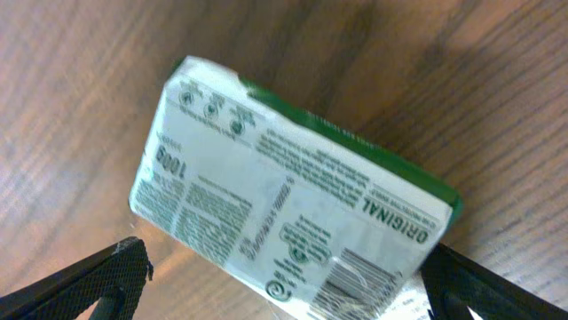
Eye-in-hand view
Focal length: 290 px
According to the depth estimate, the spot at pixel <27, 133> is 0.14 meters from the camera.
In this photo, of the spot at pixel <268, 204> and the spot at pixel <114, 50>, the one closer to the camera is the spot at pixel <268, 204>.
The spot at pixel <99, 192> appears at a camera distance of 0.14 meters.
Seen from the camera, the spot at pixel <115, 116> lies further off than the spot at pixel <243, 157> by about 0.05 meters.
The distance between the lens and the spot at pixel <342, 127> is 0.10 meters.
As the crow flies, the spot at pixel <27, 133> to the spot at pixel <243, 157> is 0.13 meters.
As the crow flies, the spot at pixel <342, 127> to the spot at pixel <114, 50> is 0.10 meters.
